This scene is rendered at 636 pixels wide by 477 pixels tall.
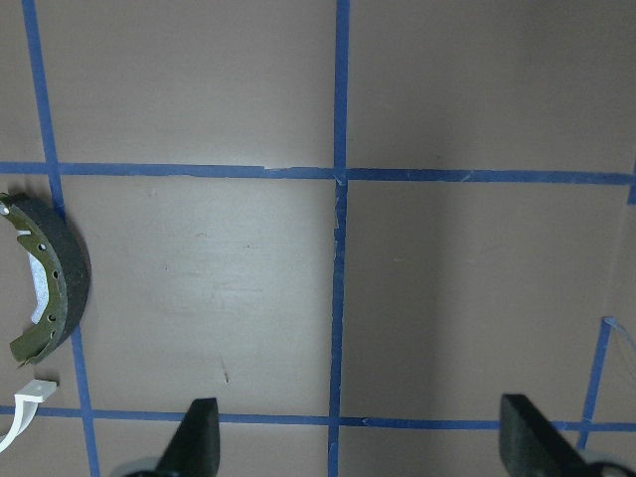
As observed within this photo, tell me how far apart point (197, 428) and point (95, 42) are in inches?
13.41

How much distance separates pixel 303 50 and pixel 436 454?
1.293 feet

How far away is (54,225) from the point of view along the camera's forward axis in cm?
38.5

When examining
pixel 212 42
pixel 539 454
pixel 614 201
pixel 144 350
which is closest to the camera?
pixel 539 454

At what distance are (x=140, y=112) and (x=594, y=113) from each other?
1.185 feet

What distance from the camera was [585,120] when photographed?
1.195ft

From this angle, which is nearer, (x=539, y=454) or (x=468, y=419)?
(x=539, y=454)

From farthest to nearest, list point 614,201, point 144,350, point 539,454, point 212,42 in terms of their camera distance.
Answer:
1. point 144,350
2. point 614,201
3. point 212,42
4. point 539,454

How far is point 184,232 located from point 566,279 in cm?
33.5

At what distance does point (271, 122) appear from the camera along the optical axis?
37.1 centimetres

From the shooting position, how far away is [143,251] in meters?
0.404

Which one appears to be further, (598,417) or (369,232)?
(598,417)

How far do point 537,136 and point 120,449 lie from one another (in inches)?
19.11

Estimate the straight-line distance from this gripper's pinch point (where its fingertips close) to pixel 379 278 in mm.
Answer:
250

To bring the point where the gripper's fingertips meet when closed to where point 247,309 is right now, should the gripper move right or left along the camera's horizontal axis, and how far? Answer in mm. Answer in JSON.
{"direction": "left", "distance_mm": 78}

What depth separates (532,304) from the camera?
1.342ft

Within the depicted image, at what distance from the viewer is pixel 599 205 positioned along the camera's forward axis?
0.383m

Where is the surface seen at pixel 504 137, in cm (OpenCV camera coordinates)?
(14.7, -8.2, 37.0)

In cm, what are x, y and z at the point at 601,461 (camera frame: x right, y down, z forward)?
(27.8, 21.9, 45.3)

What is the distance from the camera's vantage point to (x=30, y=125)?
0.376m

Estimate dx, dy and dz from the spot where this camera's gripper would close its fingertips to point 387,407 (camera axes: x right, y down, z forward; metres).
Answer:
(0.051, 0.103, 0.282)

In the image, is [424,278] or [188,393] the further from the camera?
[188,393]

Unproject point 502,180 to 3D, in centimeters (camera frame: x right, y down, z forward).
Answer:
(14.9, -4.9, 37.9)

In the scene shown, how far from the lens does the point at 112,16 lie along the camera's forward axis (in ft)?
1.153

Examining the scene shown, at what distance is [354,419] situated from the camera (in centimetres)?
44.6

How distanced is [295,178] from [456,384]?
0.244m

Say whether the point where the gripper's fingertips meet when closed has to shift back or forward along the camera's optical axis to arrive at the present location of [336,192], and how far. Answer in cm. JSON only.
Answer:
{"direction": "forward", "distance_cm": 22.5}
